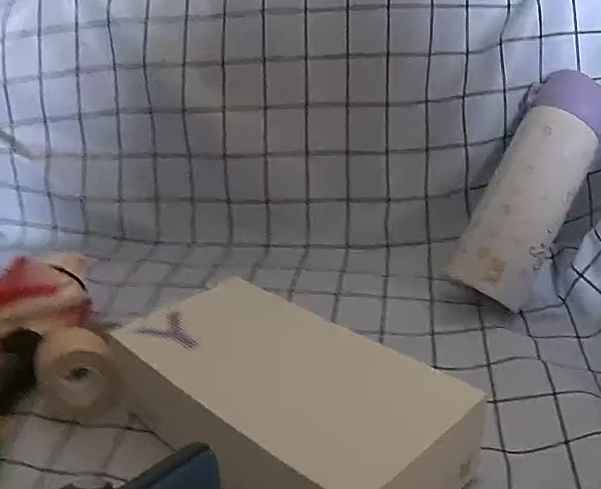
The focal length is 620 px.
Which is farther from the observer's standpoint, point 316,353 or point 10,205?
point 10,205

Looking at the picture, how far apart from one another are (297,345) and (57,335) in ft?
0.466

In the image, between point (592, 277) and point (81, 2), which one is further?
point (81, 2)

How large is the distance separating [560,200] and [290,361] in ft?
0.776

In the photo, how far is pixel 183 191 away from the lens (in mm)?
540

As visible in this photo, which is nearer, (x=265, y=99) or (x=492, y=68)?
(x=492, y=68)

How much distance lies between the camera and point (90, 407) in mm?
336

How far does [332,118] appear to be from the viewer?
0.502 m

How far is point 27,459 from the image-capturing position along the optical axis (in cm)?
30.3

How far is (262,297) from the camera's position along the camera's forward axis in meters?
0.354

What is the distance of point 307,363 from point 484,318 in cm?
18.1

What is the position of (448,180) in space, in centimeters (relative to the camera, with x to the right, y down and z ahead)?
(11.8, -5.3, 48.9)

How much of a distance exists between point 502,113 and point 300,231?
194 millimetres

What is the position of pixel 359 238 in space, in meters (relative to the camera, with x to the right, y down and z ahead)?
(0.050, -0.005, 0.521)

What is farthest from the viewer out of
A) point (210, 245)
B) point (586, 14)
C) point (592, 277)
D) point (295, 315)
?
point (210, 245)

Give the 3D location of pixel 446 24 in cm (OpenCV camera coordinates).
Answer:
(11.0, -17.7, 46.3)

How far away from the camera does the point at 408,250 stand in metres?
0.507

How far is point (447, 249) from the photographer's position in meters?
0.495

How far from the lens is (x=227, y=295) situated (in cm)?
35.6

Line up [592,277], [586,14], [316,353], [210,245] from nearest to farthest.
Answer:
1. [316,353]
2. [592,277]
3. [586,14]
4. [210,245]

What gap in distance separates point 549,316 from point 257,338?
22.8 centimetres

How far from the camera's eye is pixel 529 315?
42.4 centimetres

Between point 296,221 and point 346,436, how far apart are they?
305 millimetres
